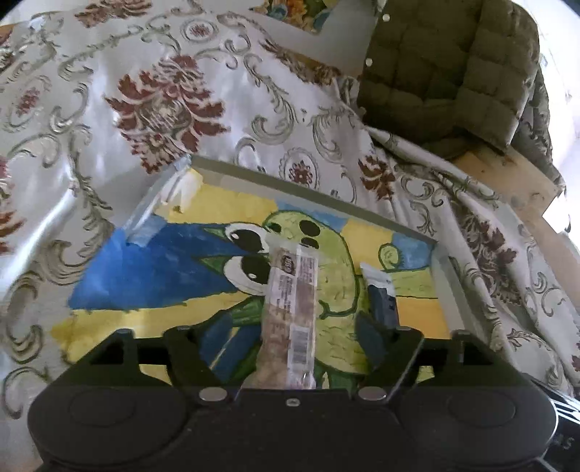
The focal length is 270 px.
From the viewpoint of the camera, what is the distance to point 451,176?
420 mm

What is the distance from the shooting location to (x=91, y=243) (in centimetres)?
19.2

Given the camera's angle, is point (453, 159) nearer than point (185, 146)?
No

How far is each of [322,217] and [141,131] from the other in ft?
0.790

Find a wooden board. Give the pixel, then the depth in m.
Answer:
(508, 177), 0.390 m

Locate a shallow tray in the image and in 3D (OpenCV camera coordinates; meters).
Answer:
(440,276), at (0.194, 0.034, 0.321)

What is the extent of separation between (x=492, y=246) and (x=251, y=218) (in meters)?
0.351

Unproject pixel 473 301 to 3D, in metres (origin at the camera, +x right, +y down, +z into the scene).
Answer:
(0.224, 0.063, 0.279)

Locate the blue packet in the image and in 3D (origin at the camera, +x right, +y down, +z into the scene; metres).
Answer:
(381, 295), at (0.085, 0.044, 0.249)

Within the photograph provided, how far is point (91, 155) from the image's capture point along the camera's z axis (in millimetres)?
215

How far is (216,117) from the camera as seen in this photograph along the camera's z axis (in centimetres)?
31.2

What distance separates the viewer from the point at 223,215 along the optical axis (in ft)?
0.899

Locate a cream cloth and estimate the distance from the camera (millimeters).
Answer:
(164, 102), 274 millimeters

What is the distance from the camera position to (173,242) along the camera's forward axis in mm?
227

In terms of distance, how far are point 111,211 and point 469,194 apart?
1.735 feet

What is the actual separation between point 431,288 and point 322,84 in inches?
23.42

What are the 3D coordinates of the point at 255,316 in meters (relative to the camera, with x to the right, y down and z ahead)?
(-0.031, 0.053, 0.212)

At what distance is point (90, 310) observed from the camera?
131mm

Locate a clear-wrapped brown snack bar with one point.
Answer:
[292,312]

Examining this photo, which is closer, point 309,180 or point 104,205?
point 104,205

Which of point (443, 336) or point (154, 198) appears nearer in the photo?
point (154, 198)

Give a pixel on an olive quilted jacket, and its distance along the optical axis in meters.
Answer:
[449, 65], 0.409 meters

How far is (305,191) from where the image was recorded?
310 mm
